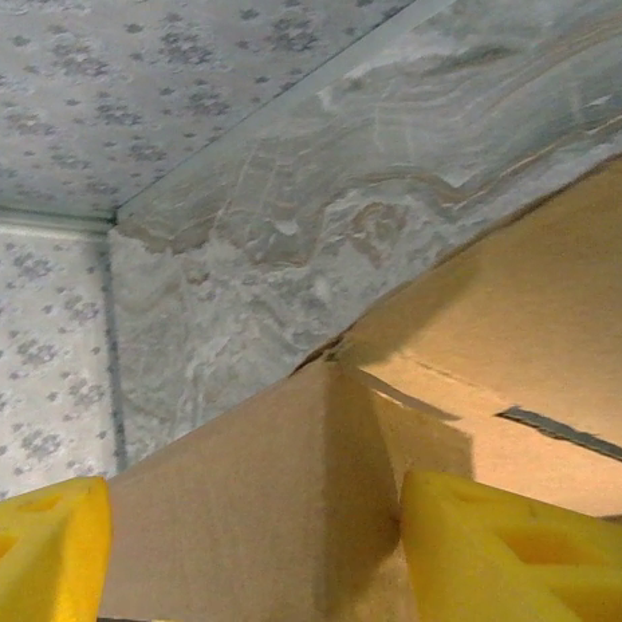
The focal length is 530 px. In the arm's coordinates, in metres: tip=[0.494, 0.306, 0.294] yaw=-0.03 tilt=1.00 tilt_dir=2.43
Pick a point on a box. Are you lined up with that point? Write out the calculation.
Box: at (262, 502)
Where the gripper would land if lowered vertically: (282, 492)
Offset right in the image ≈ -0.006 m
Offset up in the image ≈ -0.003 m
Image right, in the arm's axes = (cos(yaw), sin(yaw)) = (cos(-0.03), sin(-0.03)) = (1.000, -0.030)
Image up, in the arm's axes = (-sin(yaw), cos(yaw)) = (0.030, 1.000)
Move = offset right × image right + offset up × image up = -0.006 × (1.000, -0.030) + (-0.003) × (0.030, 1.000) = (-0.006, -0.003) m
New position = tip + move = (0.494, 0.306) + (-0.006, -0.003) = (0.488, 0.303) m
Distance to move = √((-0.006)² + (-0.003)²) = 0.007 m
Lined up (within 0.02 m)? 0.007 < 0.02, so yes
